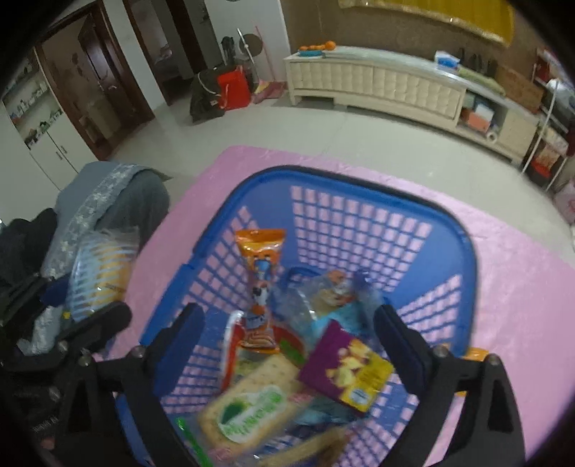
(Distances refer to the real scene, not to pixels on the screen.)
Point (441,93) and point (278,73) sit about 1218 millimeters from each other.
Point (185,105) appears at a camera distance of 1765 millimeters.
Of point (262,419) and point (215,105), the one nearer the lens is point (262,419).
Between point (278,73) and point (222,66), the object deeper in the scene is point (278,73).
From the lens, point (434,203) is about 120 millimeters away.
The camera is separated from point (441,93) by 759 millimeters.
